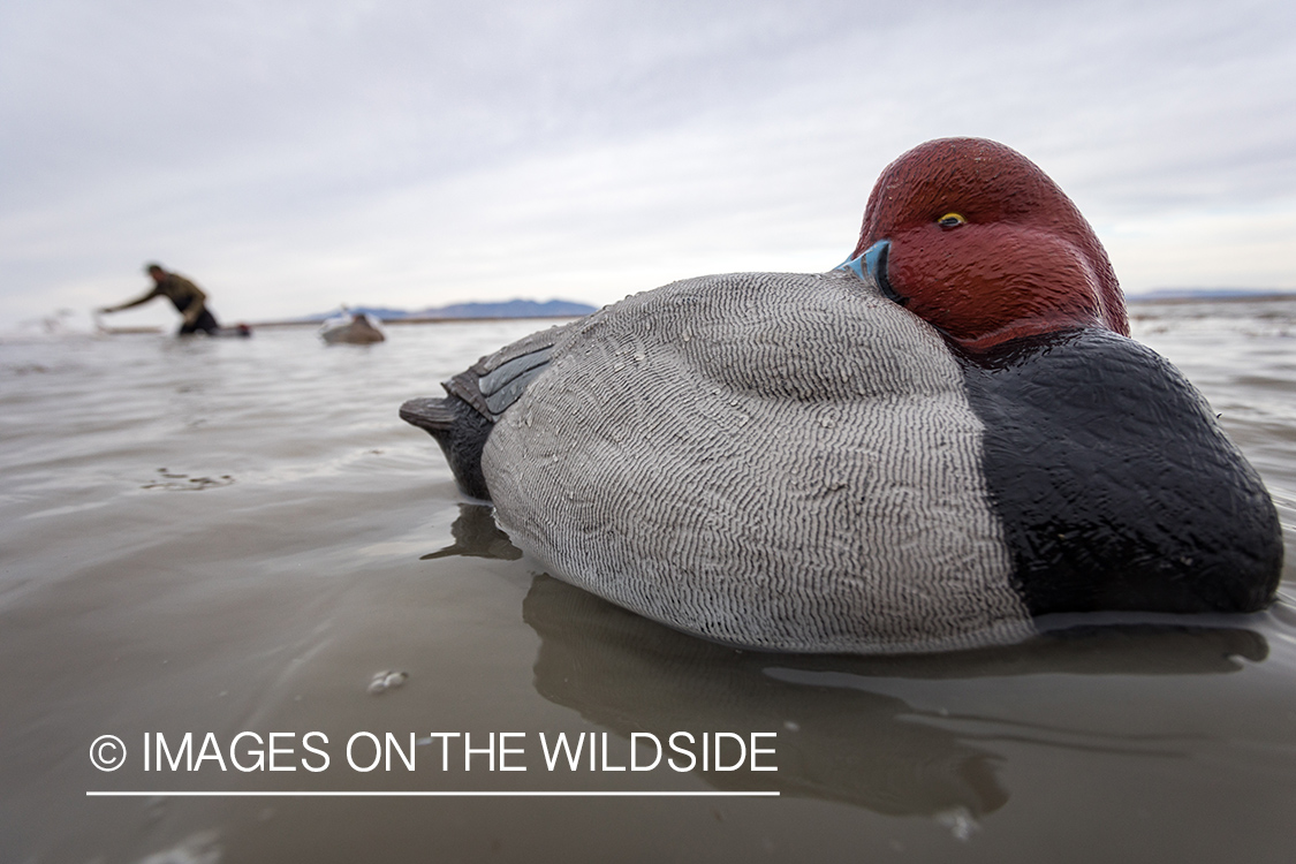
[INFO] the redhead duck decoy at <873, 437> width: 18.1 centimetres
